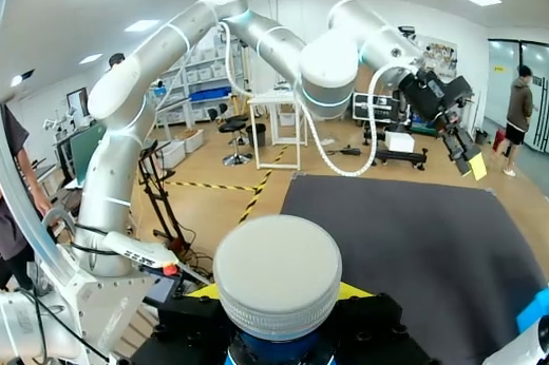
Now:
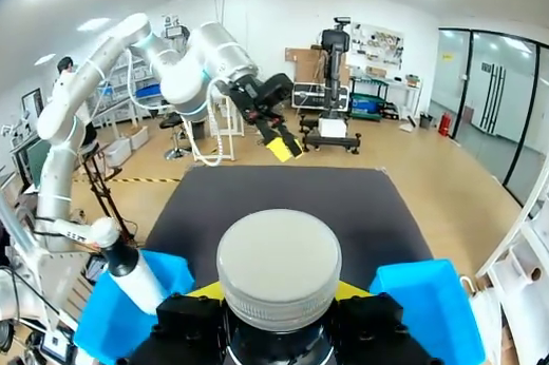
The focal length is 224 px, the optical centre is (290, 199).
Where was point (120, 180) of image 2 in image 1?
[174, 183]
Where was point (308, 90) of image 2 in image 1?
[369, 101]
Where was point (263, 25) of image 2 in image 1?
[320, 33]
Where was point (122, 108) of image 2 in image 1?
[175, 110]
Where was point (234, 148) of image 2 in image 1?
[300, 157]
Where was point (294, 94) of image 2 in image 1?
[354, 105]
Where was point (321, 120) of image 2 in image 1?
[388, 134]
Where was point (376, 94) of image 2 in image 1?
hidden
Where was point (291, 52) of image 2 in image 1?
hidden
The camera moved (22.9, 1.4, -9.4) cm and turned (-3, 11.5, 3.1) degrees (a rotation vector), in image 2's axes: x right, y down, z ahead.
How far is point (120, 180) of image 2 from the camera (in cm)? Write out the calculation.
Same point in image 1: (174, 183)
Lens distortion: too large to triangulate
Depth by eye ≈ 197.9 cm
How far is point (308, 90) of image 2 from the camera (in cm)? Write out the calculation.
Same point in image 1: (369, 101)
Lens distortion: too large to triangulate
Depth by eye ≈ 337.1 cm
